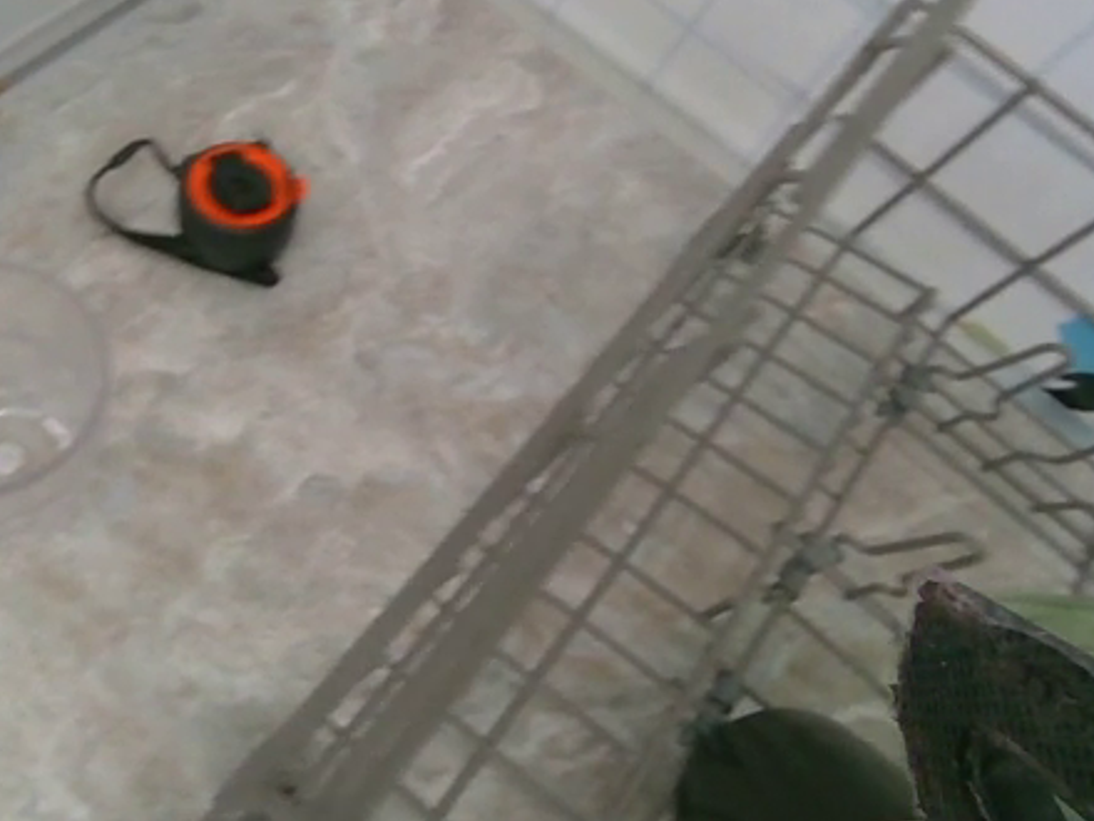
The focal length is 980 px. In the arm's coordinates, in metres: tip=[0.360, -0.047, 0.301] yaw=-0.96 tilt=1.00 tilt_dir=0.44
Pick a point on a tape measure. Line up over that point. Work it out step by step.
Tape measure: pixel (239, 192)
Going straight down, the gripper lands at: (228, 783)
Offset right in the image ≈ -0.017 m
Offset up in the image ≈ 0.232 m
Image right, in the arm's axes = (cos(yaw), sin(yaw)) = (cos(-0.96), sin(-0.96)) = (0.574, -0.819)
Image up, in the arm's axes = (-sin(yaw), cos(yaw)) = (0.819, 0.574)
Move = offset right * image right + offset up * image up = -0.017 * (0.574, -0.819) + 0.232 * (0.819, 0.574) = (0.180, 0.147) m
Goal = tip + move = (0.360, -0.047) + (0.180, 0.147) = (0.540, 0.100) m
Distance to move = sqrt(0.180^2 + 0.147^2) = 0.232 m
Lined up before moving (within 0.02 m)? 0.232 >= 0.02, so no
